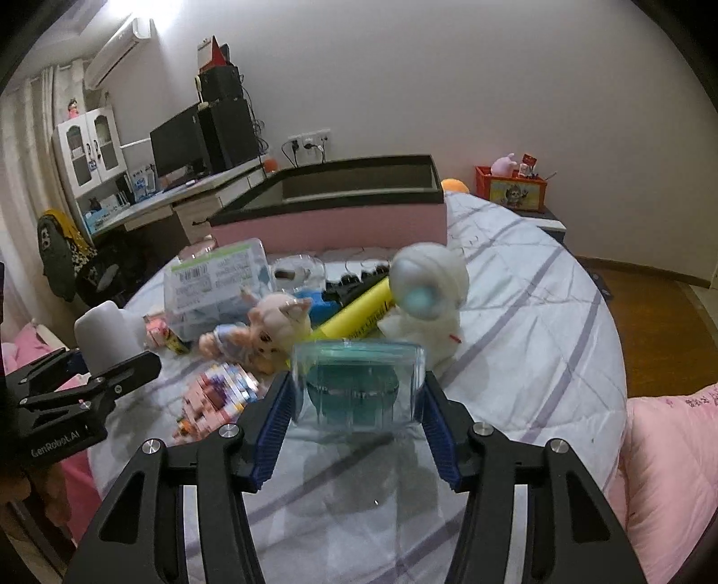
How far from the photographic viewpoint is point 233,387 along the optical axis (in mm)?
138

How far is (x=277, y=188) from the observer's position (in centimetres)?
45.4

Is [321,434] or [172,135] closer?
[321,434]

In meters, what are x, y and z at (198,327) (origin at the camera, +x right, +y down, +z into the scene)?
(-0.114, 0.014, 0.181)

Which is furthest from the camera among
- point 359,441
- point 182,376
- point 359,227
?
point 359,227

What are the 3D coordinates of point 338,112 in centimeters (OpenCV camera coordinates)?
(-7.4, -97.3, 112.8)

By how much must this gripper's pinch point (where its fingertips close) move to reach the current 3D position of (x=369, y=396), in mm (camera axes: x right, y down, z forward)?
(5, -5, -35)

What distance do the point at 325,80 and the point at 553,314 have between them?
1.44 meters

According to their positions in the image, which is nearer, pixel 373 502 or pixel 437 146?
pixel 373 502

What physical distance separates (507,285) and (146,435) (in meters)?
0.29

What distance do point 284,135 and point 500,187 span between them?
43.93 inches

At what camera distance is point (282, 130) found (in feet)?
4.05

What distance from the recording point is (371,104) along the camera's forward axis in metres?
1.07

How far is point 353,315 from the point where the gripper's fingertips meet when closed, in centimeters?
4.8

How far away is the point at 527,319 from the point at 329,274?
17.0cm

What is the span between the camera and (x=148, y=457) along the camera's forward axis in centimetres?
5.5

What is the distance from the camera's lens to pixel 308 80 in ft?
3.36

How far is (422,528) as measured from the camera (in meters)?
0.09

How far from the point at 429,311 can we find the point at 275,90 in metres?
1.55

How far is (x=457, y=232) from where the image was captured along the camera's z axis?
0.28 m

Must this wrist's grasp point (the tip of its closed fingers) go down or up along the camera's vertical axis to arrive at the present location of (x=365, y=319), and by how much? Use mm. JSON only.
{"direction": "up", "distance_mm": 30}

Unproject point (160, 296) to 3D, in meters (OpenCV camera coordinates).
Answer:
(-0.233, -0.014, 0.276)

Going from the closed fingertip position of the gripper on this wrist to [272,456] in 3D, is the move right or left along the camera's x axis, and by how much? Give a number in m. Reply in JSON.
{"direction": "left", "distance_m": 0.027}

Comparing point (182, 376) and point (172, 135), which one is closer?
point (182, 376)

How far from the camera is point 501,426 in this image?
0.379ft

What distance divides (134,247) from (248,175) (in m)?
1.12

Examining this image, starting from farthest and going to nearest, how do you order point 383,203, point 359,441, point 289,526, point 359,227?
point 359,227 → point 383,203 → point 359,441 → point 289,526
